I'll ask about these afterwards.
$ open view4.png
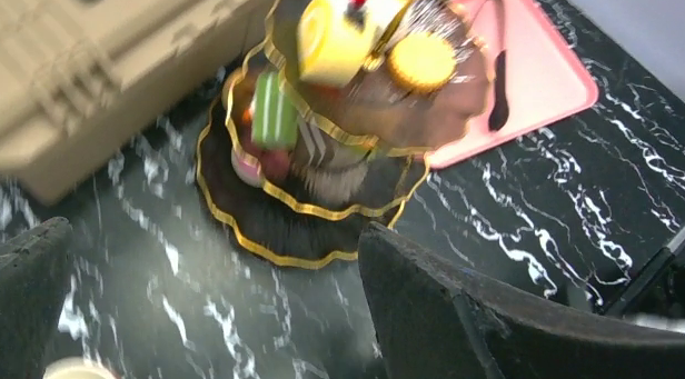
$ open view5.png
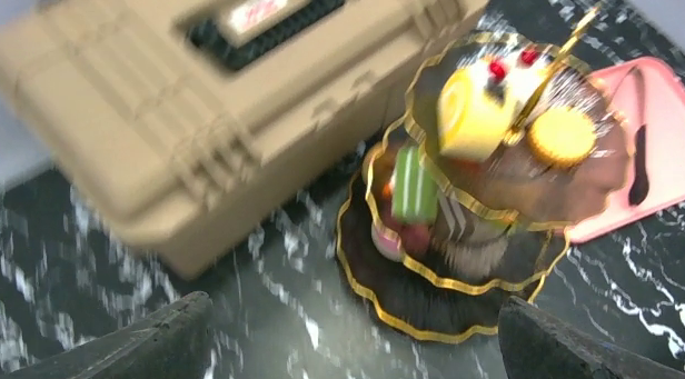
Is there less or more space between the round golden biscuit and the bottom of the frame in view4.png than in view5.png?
more
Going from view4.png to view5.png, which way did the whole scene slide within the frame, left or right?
right
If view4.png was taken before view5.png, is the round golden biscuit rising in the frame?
no
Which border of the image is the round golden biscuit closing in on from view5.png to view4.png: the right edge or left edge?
left edge
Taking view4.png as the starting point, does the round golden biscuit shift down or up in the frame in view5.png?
down
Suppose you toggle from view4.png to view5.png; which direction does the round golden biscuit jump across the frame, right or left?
right
